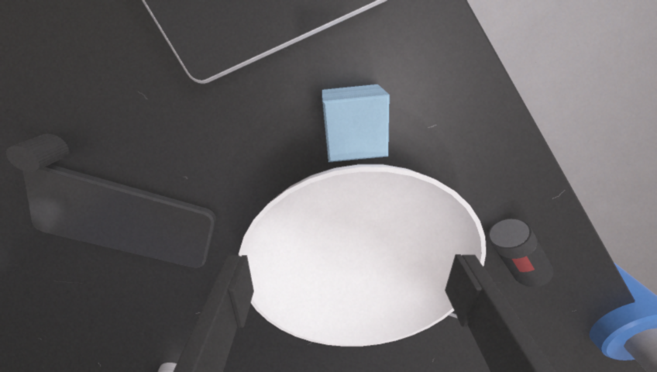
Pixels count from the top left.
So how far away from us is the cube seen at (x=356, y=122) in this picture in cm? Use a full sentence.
The camera is separated from the cube seen at (x=356, y=122) by 16.0 centimeters.
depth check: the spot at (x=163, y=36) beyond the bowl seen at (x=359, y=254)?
nope
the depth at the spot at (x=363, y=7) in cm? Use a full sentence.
The spot at (x=363, y=7) appears at a camera distance of 15.7 centimeters.
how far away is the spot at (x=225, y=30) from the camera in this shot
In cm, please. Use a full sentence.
The estimated depth of the spot at (x=225, y=30) from the camera is 16.1 centimeters.
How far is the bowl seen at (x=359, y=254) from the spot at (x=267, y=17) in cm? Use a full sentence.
The segment joining the bowl seen at (x=359, y=254) and the spot at (x=267, y=17) has a length of 20.3 centimeters.
